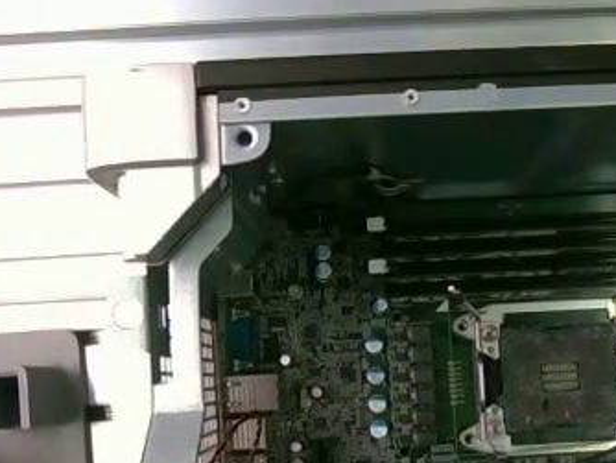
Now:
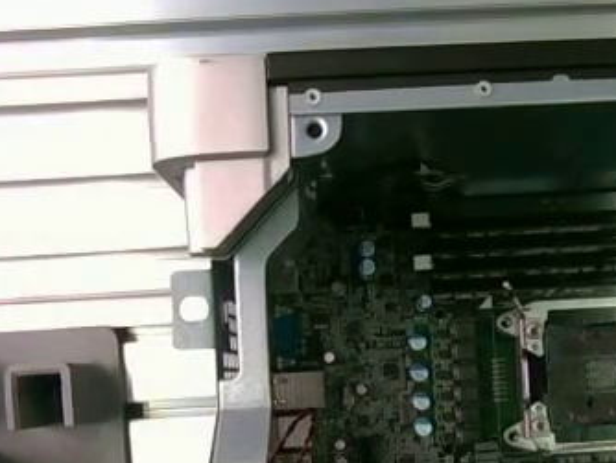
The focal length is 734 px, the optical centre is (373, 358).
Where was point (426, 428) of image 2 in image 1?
[382, 431]
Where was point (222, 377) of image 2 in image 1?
[158, 381]
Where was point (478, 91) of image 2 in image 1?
[405, 99]
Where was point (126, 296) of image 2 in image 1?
[87, 299]
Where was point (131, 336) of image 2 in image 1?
[93, 339]
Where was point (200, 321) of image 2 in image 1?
[135, 326]
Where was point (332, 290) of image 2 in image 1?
[289, 293]
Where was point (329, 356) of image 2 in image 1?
[285, 359]
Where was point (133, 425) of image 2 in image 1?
[94, 427]
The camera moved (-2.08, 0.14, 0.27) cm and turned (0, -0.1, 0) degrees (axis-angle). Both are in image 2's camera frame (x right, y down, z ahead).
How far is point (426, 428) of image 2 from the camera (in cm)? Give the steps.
Same point in image 1: (382, 431)
Lens distortion: small
Without the rotation = (382, 431) rotated by (0, 0.1, 0) degrees = (383, 431)
Disparity in x = 383 - 426 = -43 px
Pixels from centre = 383 - 373 = 10 px
Depth = (focal length × move right - pixels from centre × move ahead) / disparity = (734 × (-2.08) - 10 × 0.27) / (-43) = (-1526.72 - 2.7) / (-43) = -1529.42 / (-43) = 35.6 cm
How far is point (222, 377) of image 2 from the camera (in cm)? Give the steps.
Same point in image 1: (158, 381)
Lens distortion: small
Without the rotation = (158, 381) rotated by (0, 0.1, 0) degrees = (159, 381)
Disparity in x = 159 - 222 = -63 px
Pixels from centre = 159 - 373 = -214 px
Depth = (focal length × move right - pixels from centre × move ahead) / disparity = (734 × (-2.08) - (-214) × 0.27) / (-63) = (-1526.72 - (-57.78)) / (-63) = -1468.94 / (-63) = 23.3 cm
